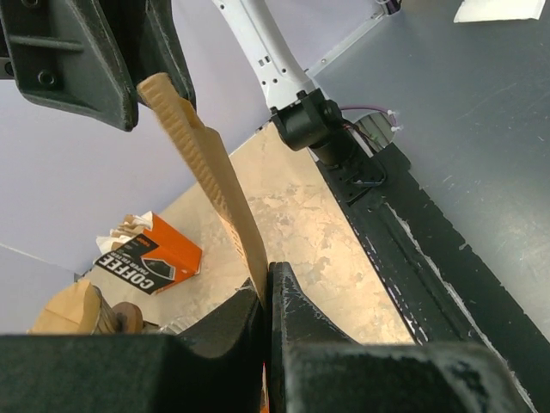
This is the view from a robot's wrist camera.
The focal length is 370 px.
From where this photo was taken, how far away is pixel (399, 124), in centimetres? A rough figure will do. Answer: 58 centimetres
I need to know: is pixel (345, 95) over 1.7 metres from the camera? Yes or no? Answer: no
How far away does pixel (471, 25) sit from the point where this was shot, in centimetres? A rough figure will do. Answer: 59 centimetres
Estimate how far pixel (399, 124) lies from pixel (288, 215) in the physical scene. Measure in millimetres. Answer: 236 millimetres
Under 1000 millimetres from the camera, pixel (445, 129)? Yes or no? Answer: yes
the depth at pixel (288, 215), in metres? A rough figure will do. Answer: 0.64 metres
